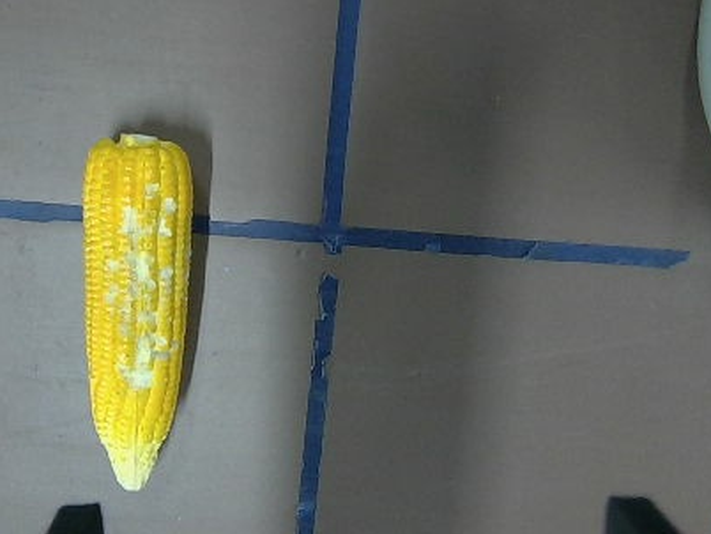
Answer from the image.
Input: What's the range from the camera to the point at x=446, y=6? I need it in cm. Leave out the unit.
Output: 41
Input: Distance of the point at x=400, y=324 from the lens? I need it in cm. Leave out the unit.
Output: 45
Input: how far is it the point at x=289, y=209 to the point at x=223, y=396
I need it in cm. Leave out the unit.
Output: 11
Input: is the camera less than 30 centimetres away from the point at x=405, y=305
Output: no
